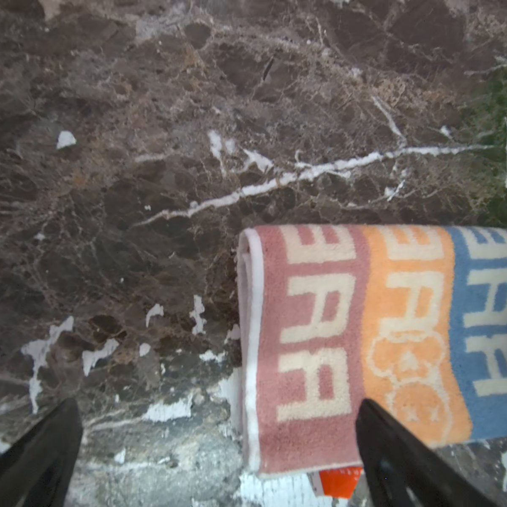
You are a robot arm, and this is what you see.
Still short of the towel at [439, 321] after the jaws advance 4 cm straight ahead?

Yep

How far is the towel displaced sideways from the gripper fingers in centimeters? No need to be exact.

14 cm to the right

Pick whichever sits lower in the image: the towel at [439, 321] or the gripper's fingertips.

The gripper's fingertips

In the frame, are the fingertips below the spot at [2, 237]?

Yep

